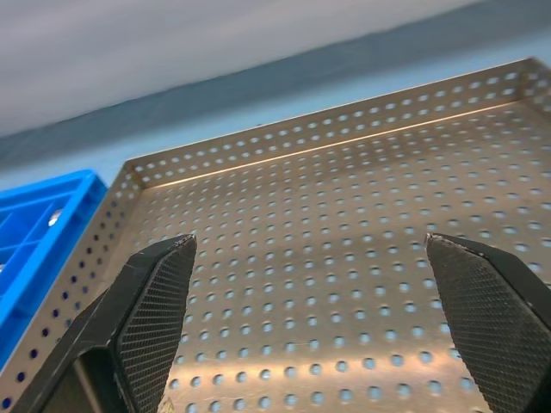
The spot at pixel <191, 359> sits 22.6 cm from the camera.
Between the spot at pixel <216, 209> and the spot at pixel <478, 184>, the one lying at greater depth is the spot at pixel <216, 209>.
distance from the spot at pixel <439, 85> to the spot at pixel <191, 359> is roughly 30.6 cm
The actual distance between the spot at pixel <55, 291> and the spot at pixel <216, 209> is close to 14.8 cm.
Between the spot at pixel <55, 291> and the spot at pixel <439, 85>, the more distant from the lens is the spot at pixel <439, 85>.
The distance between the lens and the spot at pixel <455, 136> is 30.9 cm.
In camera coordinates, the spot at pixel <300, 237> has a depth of 27.8 cm.
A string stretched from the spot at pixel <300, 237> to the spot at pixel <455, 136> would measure 17.5 cm.
